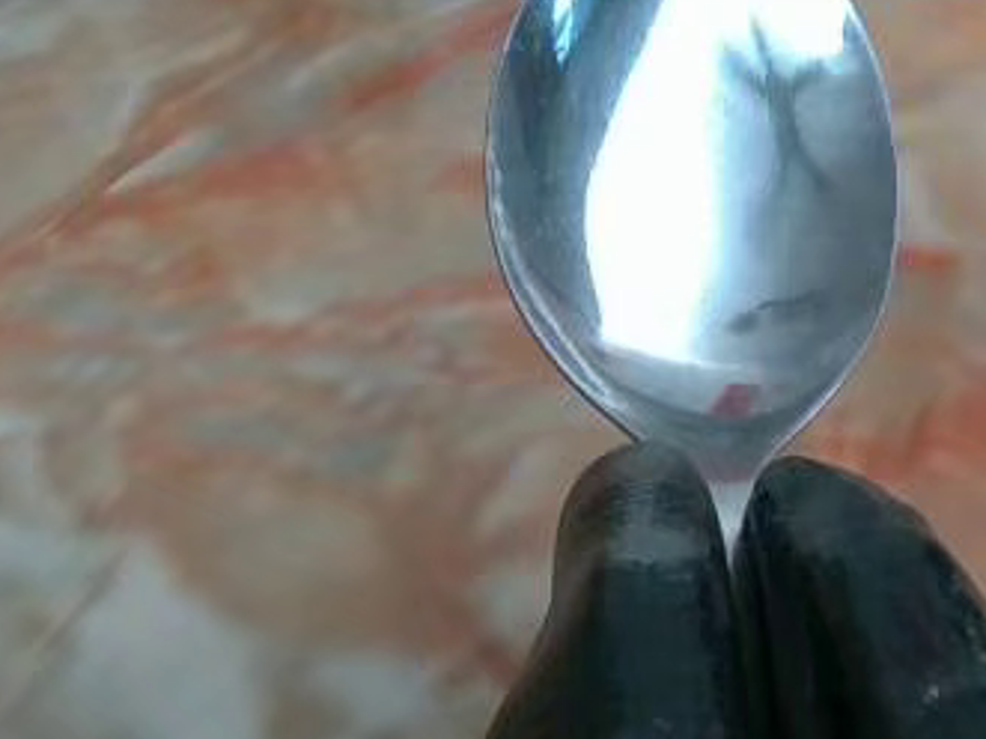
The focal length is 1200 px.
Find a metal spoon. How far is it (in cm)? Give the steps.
Position in the image: (686, 168)
Edges: (543, 344), (863, 24)
Size in pixels = √((863 − 543)² + (344 − 24)²) = 453 px
Actual size ≈ 4.6 cm
Depth = focal length × actual size ÷ size in pixels = 1200 × 4.6 ÷ 453 = 12.2 cm
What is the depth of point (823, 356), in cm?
11.9
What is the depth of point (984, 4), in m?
0.283
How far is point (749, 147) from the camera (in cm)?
11.8
